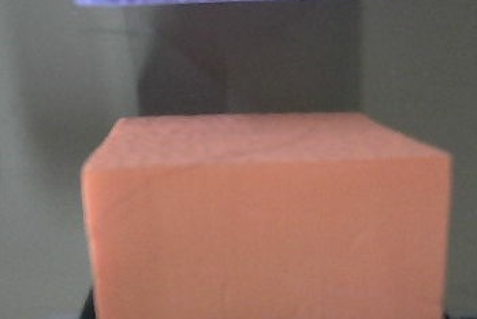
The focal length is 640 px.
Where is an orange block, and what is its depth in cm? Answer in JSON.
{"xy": [267, 248], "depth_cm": 10.1}
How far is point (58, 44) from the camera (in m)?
0.177
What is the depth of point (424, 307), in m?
0.105
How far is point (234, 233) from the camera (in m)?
0.101
